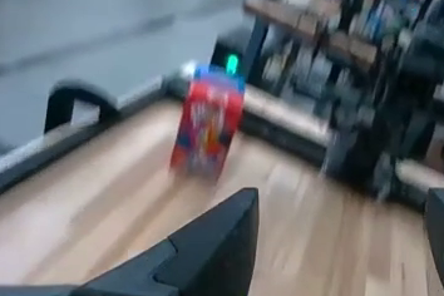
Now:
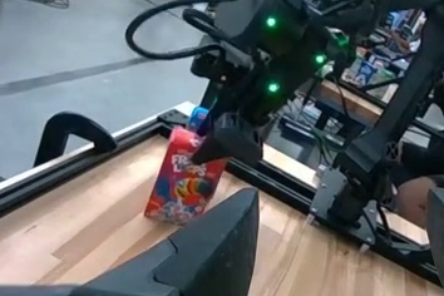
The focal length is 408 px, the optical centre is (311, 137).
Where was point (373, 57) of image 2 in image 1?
[381, 5]
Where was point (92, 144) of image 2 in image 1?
[98, 109]
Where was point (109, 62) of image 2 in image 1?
[115, 31]
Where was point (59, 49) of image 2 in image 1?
[63, 22]
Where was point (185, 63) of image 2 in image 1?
[189, 26]
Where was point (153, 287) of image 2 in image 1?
on the gripper
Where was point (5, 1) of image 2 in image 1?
out of view
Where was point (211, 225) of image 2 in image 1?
on the gripper
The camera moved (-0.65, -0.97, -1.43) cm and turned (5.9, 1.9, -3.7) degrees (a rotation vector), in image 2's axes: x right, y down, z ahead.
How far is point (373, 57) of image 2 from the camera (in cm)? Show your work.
In image 1: (381, 5)
Lens distortion: small
Without the rotation = (381, 5) rotated by (-5.9, -1.9, 3.7) degrees = (372, 55)
Shift in y = 55 − 57 = -2 px, too small to triangulate
Depth by eye ≈ 213.4 cm
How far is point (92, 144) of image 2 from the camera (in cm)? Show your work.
In image 1: (98, 109)
Lens distortion: small
Without the rotation = (98, 109) rotated by (-5.9, -1.9, 3.7) degrees = (82, 137)
Shift in x = 82 − 92 = -10 px
Pixels from centre = 82 − 311 = -229 px
Depth = (focal length × move right − pixels from centre × move ahead) / shift = (408 × (-0.65) − (-229) × (-1.43)) / (-10) = (-265.2 − 327.47) / (-10) = -592.67 / (-10) = 59.3 cm
